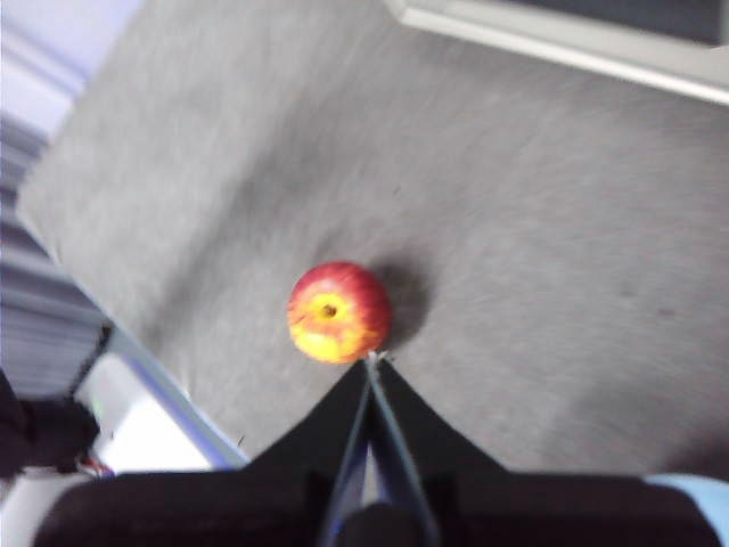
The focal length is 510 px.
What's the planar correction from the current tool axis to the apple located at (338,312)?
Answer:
Left 24 millimeters, down 84 millimeters
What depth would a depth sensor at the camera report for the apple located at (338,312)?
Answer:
358 millimeters
